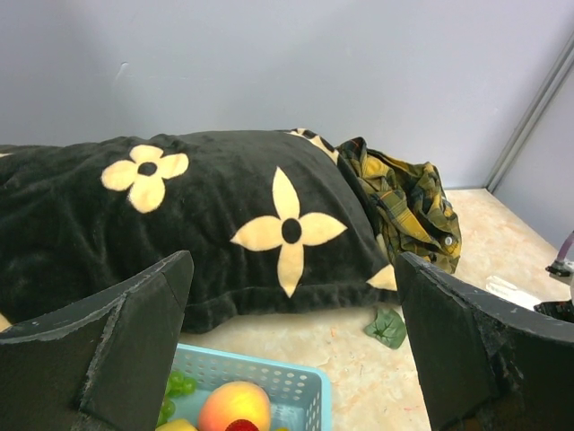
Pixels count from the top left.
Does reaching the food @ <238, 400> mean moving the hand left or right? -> left
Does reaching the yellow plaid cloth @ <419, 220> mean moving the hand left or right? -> right
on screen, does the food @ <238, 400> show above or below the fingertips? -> Below.
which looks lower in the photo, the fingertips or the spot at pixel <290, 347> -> The spot at pixel <290, 347>.
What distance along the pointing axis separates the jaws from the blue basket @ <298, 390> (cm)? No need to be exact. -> 3
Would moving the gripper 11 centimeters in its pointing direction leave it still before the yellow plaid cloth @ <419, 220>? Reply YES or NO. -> YES.
